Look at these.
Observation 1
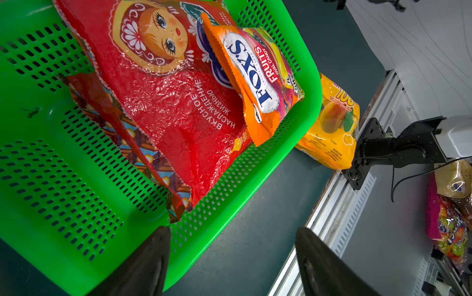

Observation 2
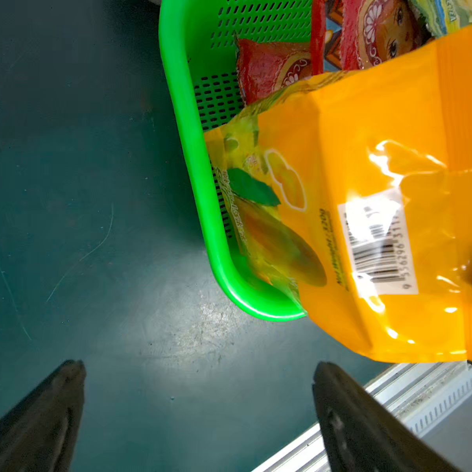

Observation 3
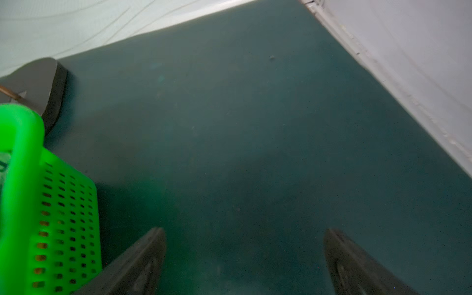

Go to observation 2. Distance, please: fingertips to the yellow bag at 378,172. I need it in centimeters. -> 9.8 centimetres.
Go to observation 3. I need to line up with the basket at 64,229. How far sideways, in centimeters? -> 14.9 centimetres left.
